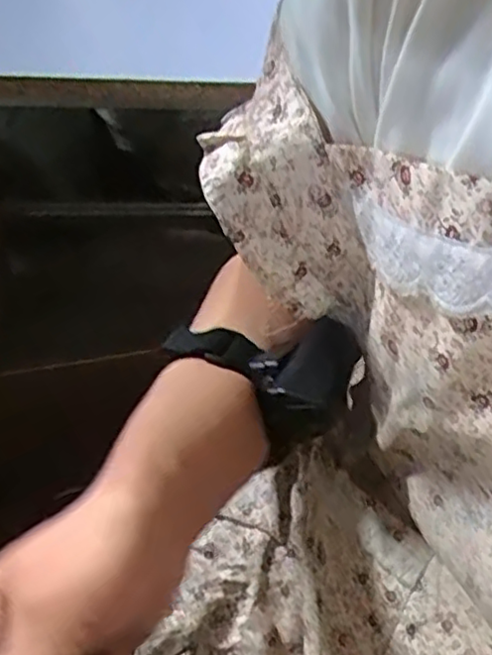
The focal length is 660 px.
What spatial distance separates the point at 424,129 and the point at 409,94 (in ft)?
0.043

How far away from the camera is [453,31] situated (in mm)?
210

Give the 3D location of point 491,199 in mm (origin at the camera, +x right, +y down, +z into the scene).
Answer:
(80, -42, 210)

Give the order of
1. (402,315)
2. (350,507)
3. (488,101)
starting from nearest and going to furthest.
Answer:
(488,101), (402,315), (350,507)

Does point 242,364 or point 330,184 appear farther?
point 242,364

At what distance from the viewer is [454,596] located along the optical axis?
0.320 metres

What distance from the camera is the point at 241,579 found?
16.08 inches

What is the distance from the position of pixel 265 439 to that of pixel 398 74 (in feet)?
0.636

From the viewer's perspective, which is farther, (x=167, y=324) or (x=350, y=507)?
(x=167, y=324)

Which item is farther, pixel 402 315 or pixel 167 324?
pixel 167 324

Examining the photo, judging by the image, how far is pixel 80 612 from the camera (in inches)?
8.74

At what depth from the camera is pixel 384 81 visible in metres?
0.233

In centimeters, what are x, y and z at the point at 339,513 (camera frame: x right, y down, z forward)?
(5.4, 10.7, 37.3)

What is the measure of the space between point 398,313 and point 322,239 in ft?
0.177

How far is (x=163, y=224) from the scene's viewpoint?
124.6 centimetres

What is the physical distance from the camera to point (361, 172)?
258 mm

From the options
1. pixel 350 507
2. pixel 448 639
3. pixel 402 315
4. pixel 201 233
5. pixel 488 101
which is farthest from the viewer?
pixel 201 233

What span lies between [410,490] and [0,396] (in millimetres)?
668

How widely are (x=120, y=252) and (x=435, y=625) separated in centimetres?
97.7

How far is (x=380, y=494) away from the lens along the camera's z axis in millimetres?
361

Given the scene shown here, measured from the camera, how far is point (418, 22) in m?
0.214

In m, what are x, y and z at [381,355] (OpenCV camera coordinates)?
(0.059, 0.012, 0.283)

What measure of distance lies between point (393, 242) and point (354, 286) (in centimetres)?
7.3
